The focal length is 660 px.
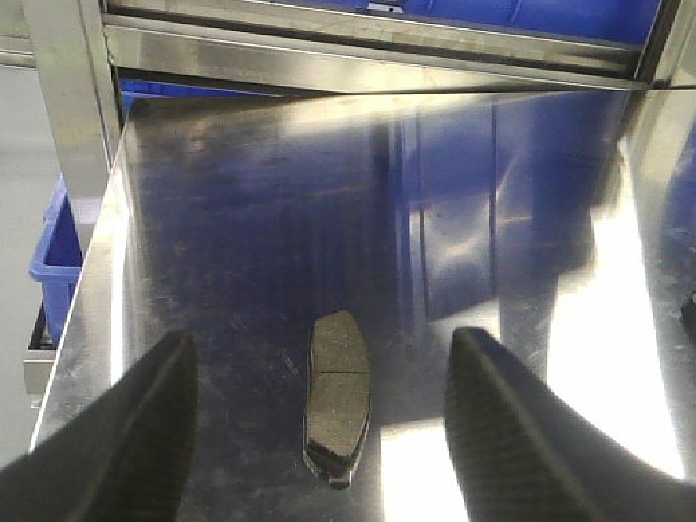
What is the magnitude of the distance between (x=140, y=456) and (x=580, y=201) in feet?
1.684

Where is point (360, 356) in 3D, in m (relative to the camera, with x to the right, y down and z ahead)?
(0.007, 0.055, 0.392)

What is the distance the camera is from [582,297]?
45.5 cm

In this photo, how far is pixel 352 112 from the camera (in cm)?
64.1

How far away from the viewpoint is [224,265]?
0.453 meters

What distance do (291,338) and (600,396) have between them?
18.0cm

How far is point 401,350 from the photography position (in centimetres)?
40.8

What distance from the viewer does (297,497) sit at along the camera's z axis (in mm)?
330

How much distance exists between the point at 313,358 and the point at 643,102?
19.72 inches

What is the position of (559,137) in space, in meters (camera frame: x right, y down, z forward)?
(0.200, -0.117, 0.628)

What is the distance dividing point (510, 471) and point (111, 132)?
60.0cm

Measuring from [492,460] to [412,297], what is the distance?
0.348 metres

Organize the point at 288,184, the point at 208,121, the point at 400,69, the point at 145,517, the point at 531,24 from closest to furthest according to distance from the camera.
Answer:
the point at 145,517
the point at 288,184
the point at 208,121
the point at 400,69
the point at 531,24

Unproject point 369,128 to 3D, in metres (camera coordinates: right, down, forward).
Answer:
(0.021, -0.125, 0.619)

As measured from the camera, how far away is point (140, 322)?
0.408 m

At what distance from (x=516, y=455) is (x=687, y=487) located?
2.1cm

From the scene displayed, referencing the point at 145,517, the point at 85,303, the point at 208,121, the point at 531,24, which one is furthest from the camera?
the point at 531,24

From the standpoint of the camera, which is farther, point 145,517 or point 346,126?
point 346,126

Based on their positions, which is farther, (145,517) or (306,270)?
(306,270)

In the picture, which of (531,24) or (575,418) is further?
(531,24)

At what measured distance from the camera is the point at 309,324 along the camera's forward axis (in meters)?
0.417

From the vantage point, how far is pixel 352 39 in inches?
27.02

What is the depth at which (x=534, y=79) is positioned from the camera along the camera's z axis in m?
0.709
